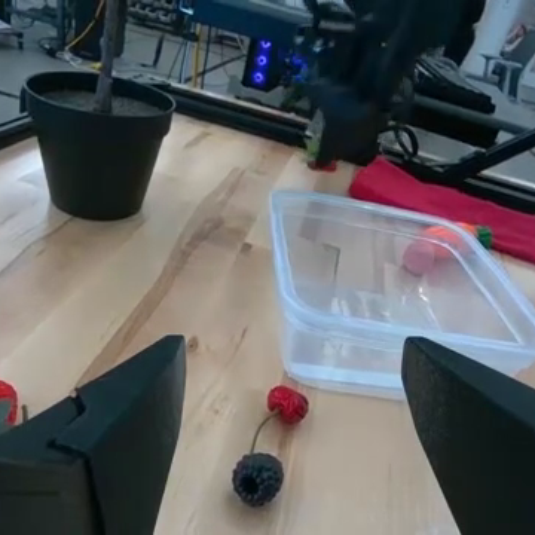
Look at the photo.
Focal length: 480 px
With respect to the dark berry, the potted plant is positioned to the left in the frame.
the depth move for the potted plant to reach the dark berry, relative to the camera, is closer
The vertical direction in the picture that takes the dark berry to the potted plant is up.
